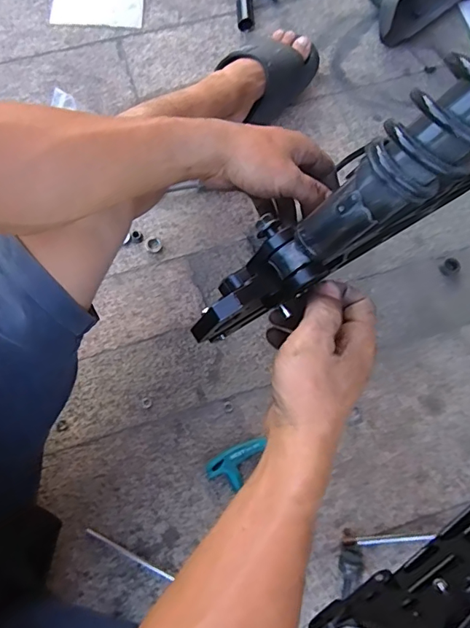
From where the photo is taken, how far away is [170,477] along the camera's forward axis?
58.2 centimetres

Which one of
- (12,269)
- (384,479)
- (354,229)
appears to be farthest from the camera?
(384,479)

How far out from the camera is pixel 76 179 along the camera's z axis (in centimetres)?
31.3

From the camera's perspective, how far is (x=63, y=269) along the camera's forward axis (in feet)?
1.191

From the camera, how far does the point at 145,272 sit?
0.639 meters

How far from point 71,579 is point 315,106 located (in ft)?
2.369

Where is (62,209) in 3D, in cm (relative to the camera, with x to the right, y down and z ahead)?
(-12.3, -7.4, 32.1)

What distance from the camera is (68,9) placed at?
2.362 ft

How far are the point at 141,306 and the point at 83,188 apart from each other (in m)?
0.318

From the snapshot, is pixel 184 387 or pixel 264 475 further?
pixel 184 387

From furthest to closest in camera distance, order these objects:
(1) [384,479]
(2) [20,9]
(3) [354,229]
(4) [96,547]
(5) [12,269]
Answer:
(2) [20,9] > (1) [384,479] > (4) [96,547] > (5) [12,269] > (3) [354,229]

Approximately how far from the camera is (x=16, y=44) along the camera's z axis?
69.4cm

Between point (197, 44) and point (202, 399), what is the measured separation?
56.1 cm

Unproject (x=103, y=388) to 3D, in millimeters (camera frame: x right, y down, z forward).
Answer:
(-169, 93, 595)

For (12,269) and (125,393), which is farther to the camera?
(125,393)

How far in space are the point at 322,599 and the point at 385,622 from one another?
293 millimetres

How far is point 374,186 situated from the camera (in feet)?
0.861

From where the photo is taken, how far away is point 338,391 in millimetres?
309

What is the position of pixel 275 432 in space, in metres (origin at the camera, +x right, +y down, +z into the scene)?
(0.024, 0.076, 0.318)

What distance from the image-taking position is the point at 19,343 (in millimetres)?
368

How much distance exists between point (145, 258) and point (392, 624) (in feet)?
1.570

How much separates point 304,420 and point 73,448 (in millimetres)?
373

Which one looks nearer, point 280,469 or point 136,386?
point 280,469
